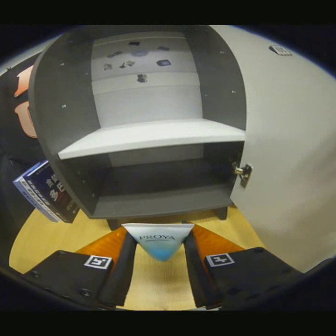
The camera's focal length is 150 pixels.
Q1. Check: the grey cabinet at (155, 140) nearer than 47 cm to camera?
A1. Yes

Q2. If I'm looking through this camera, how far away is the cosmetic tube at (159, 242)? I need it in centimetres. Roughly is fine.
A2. 12 cm

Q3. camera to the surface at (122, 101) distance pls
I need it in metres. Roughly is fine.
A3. 0.45 m

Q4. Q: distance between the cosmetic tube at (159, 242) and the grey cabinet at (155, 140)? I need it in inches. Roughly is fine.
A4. 8 in

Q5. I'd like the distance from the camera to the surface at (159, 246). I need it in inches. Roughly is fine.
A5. 5 in

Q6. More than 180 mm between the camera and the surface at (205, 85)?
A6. Yes

